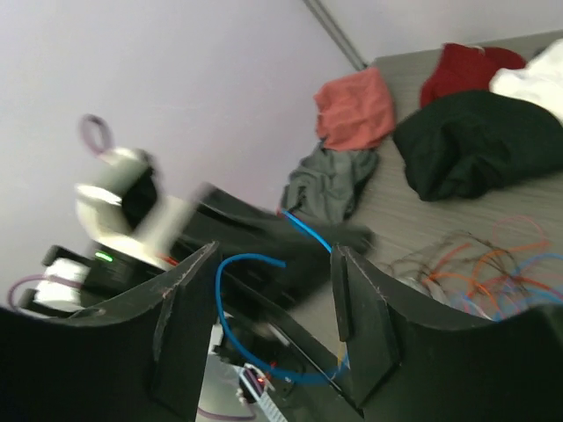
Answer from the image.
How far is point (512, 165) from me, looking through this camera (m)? 0.486 metres
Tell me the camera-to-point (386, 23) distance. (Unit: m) 0.821 metres
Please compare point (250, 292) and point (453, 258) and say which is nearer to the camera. point (250, 292)
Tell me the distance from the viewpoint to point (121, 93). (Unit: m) 0.715 metres
